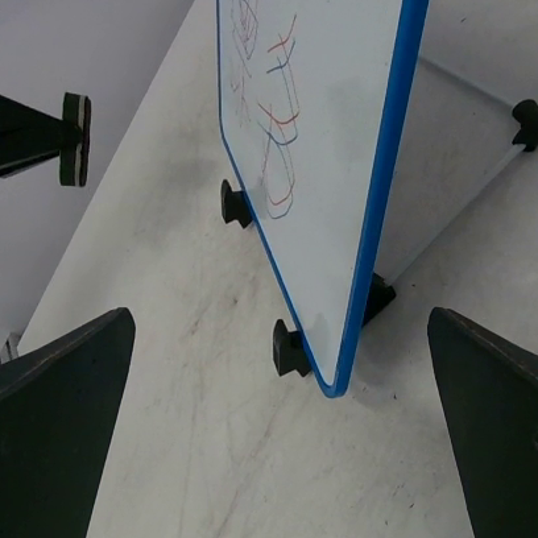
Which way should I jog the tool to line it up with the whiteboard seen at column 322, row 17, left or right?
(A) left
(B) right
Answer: (B) right
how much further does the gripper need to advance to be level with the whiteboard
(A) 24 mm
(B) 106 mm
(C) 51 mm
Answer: (B) 106 mm
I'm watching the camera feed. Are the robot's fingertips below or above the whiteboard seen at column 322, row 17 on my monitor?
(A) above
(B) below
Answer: (B) below
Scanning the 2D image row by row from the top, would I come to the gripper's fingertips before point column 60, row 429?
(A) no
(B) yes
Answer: (B) yes
